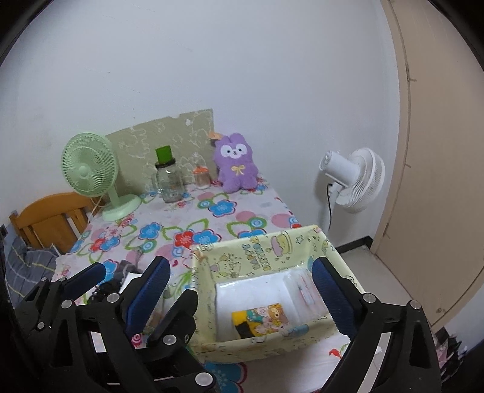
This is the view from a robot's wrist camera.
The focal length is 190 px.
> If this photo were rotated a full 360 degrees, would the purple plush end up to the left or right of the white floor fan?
Left.
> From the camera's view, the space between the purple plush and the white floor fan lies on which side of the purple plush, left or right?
Right.
